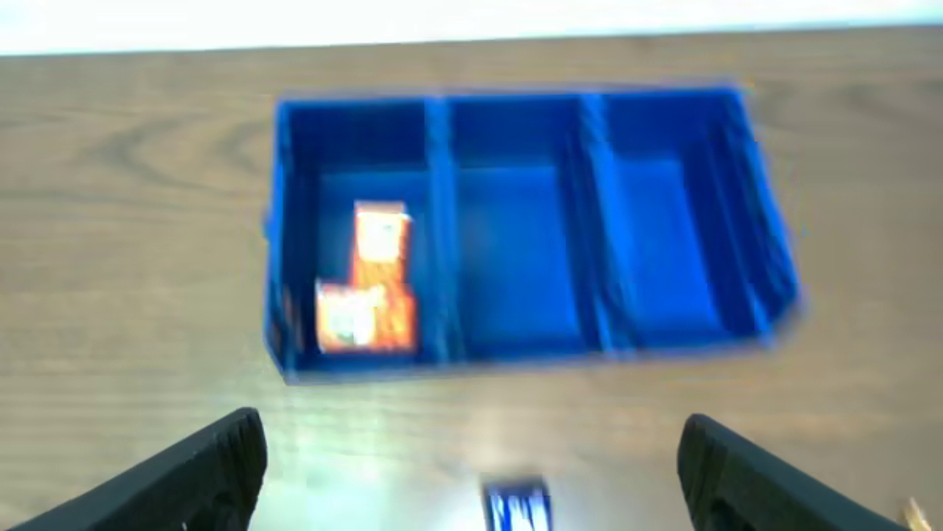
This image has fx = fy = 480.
Give the along-axis distance from the fingertip plane to the blue tray at pixel column 600, row 252. (in inches)
=> That'd be 7.6 inches.
Should the hand be moved left or right to match up with the blue tray at pixel column 600, row 252?
=> Should be right.
